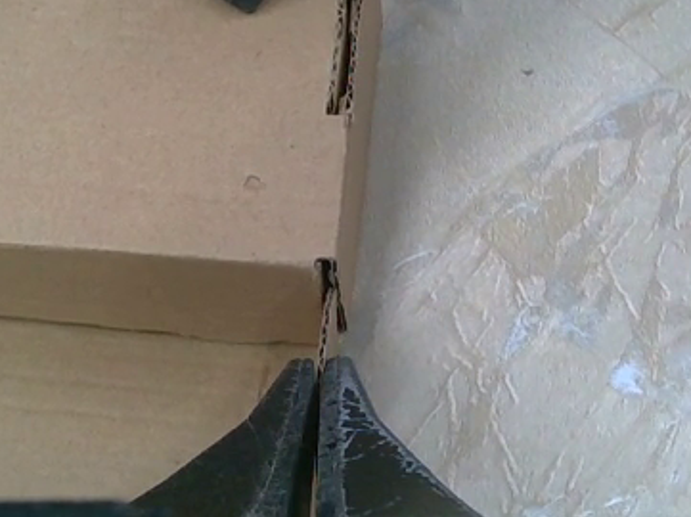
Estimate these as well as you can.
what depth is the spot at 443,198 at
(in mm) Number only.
195
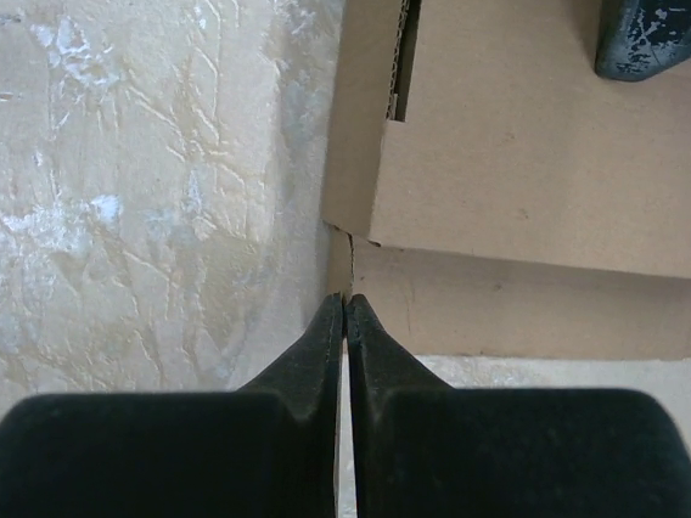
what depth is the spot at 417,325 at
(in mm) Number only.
187
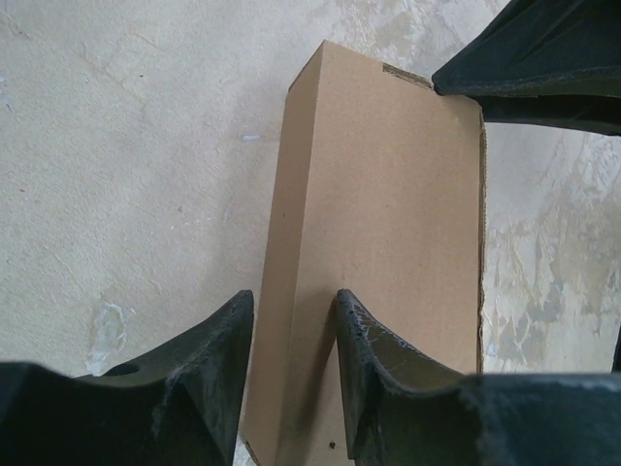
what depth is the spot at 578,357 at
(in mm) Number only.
281
